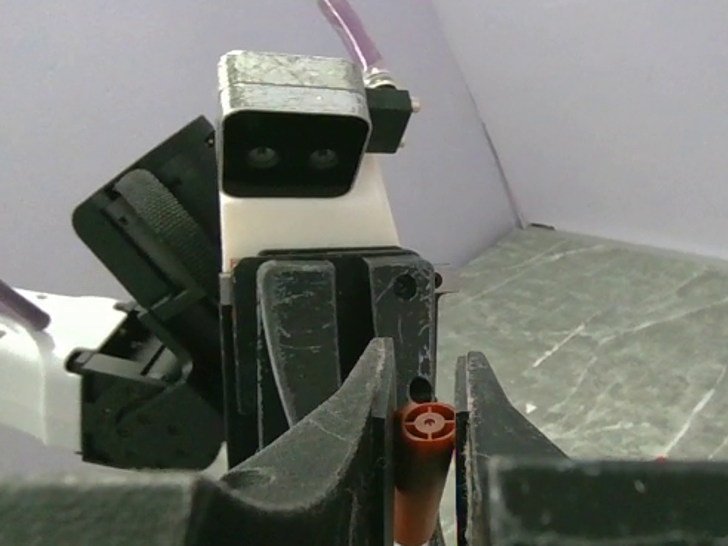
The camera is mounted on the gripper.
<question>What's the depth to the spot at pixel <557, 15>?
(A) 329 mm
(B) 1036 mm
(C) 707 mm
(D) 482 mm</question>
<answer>C</answer>
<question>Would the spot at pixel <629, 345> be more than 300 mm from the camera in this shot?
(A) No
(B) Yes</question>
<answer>B</answer>
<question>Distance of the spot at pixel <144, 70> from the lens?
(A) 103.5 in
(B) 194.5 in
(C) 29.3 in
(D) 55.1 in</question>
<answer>C</answer>
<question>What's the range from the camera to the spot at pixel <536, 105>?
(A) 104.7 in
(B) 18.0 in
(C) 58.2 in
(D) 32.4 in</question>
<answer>D</answer>
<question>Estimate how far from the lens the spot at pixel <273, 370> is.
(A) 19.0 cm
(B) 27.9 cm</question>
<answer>A</answer>
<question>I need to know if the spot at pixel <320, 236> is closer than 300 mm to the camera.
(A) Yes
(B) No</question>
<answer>A</answer>
